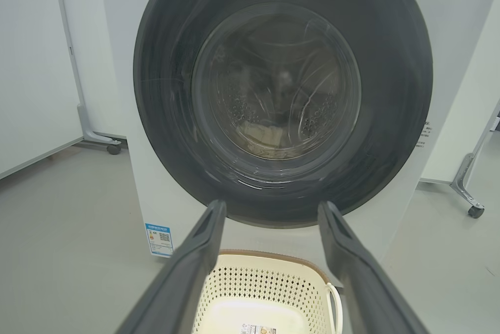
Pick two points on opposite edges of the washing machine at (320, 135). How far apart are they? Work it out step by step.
Actual size ≈ 57.9 cm
Edges: (127, 135), (437, 135)
Size in the image = 437 − 127 = 310 px
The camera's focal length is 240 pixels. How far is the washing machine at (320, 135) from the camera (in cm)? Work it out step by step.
Distance = focal length × actual size ÷ size in the image = 240 × 57.9 ÷ 310 = 44.8 cm
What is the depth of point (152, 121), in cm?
43.3
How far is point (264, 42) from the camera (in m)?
0.410
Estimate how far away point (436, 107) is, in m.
0.387
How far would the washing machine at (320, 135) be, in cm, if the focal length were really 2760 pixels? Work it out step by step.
Distance = focal length × actual size ÷ size in the image = 2760 × 57.9 ÷ 310 = 515.5 cm
